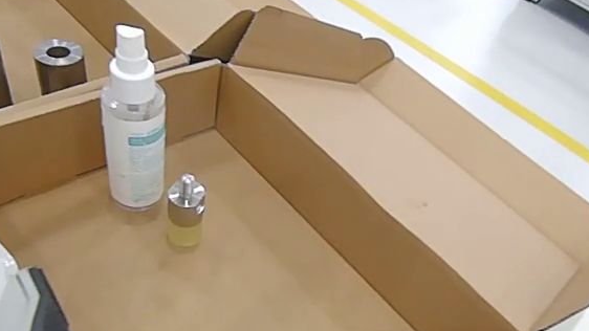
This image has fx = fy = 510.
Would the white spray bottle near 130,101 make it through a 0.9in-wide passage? no
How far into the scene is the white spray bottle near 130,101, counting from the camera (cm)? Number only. 32
